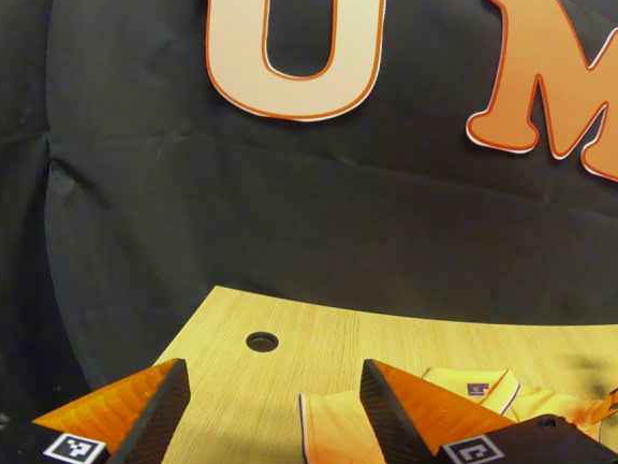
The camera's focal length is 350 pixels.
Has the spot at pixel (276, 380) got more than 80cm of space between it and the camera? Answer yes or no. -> No
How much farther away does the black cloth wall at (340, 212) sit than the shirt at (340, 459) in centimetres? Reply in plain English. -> The difference in camera distance, the black cloth wall at (340, 212) minus the shirt at (340, 459), is 22.5cm.
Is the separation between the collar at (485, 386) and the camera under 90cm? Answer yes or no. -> Yes
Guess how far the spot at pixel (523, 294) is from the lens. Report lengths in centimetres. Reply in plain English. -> The camera is separated from the spot at pixel (523, 294) by 57.5cm.
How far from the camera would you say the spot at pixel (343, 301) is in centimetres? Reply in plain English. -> From the lens, the spot at pixel (343, 301) is about 67.4cm away.
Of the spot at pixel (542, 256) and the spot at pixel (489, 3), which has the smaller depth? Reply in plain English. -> In the depth comparison of the spot at pixel (542, 256) and the spot at pixel (489, 3), the closer one is the spot at pixel (489, 3).
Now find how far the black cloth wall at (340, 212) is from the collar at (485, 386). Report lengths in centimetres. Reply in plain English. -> Measured point to point, the collar at (485, 386) and the black cloth wall at (340, 212) are 43.6cm apart.
